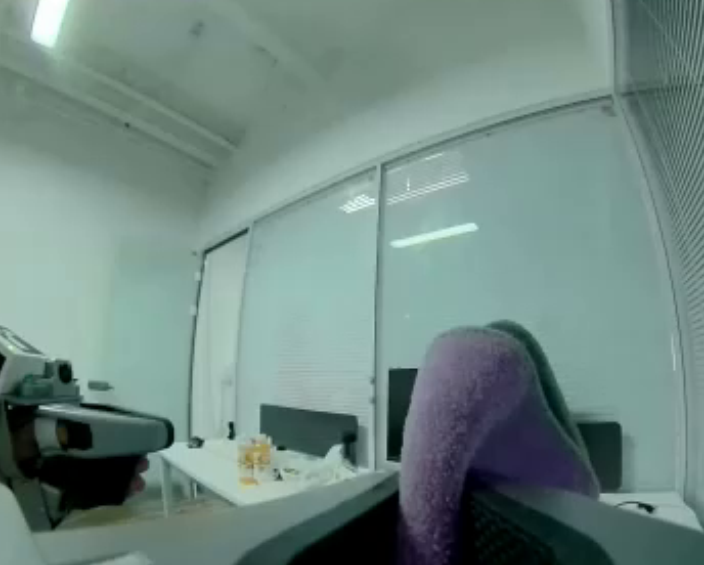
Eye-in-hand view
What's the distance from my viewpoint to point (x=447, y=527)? Approximately 7.4cm
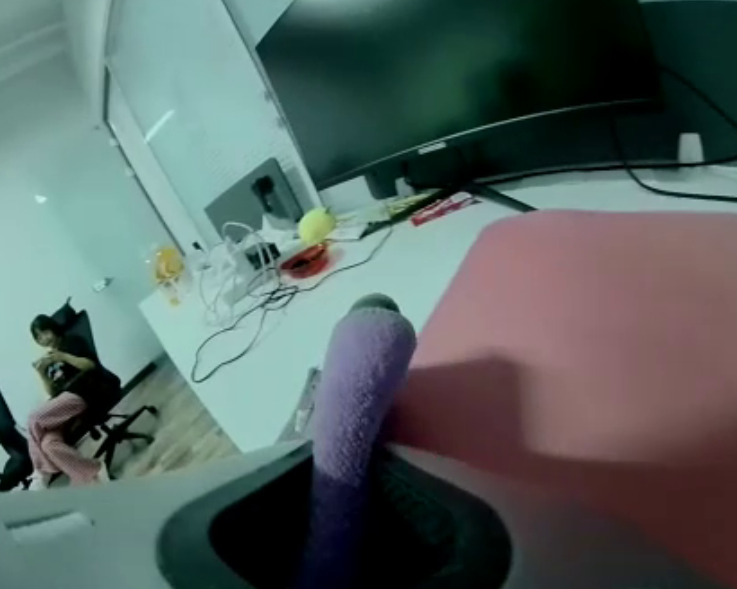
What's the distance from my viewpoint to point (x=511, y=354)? Approximately 17.7cm
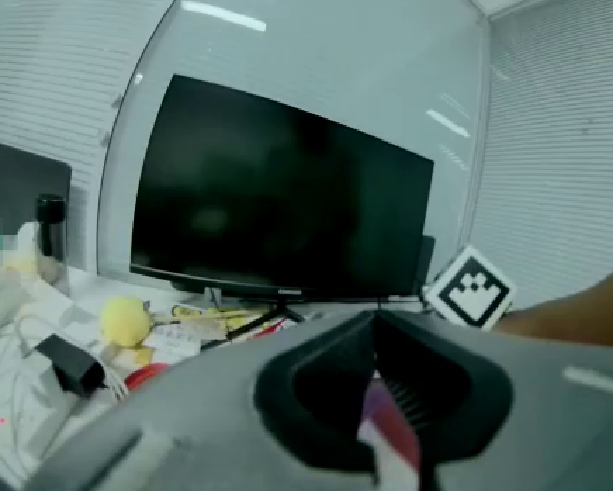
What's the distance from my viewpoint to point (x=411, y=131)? Approximately 63.7cm
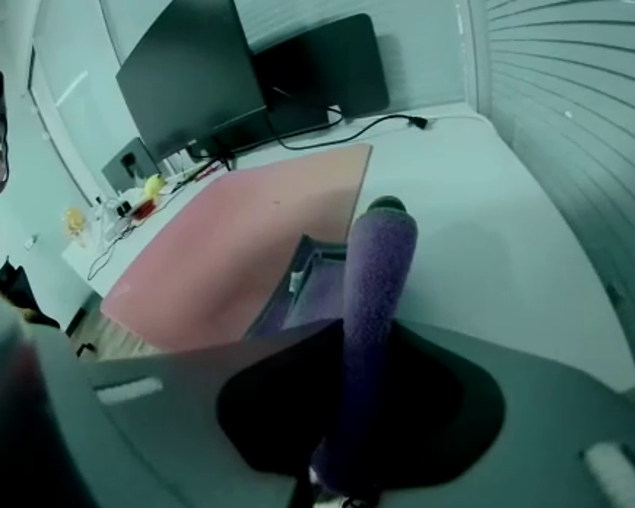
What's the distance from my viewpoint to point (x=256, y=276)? Approximately 24.9cm
